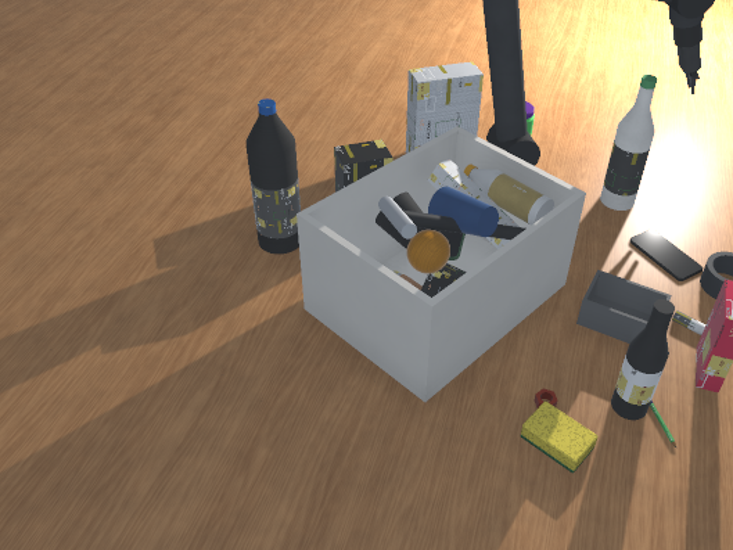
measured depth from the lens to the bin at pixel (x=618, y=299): 1.4 metres
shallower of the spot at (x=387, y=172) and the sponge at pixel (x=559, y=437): the sponge at pixel (x=559, y=437)
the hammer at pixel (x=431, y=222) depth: 1.2 metres
